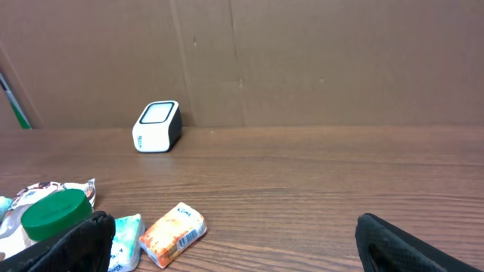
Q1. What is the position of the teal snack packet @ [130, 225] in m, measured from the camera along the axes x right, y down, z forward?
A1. (-0.146, 0.121, 0.325)

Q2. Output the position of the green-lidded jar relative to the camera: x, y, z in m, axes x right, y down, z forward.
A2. (-0.208, 0.086, 0.286)

